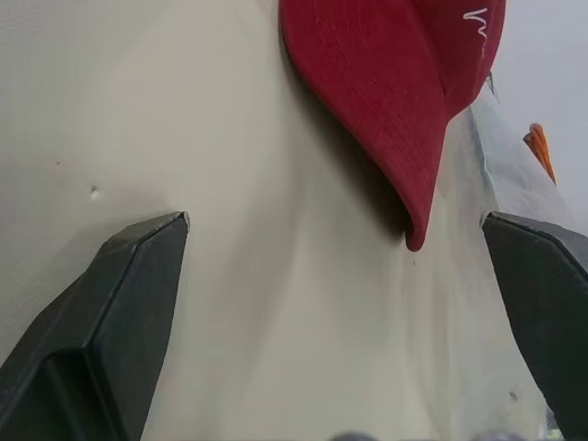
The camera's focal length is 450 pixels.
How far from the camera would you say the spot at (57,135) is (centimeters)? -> 8.7 cm
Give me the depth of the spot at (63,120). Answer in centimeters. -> 8.8 cm
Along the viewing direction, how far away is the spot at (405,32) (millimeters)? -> 202 mm
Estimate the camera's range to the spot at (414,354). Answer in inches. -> 8.9 in
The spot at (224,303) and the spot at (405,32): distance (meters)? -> 0.155 m
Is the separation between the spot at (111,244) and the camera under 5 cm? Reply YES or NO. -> NO
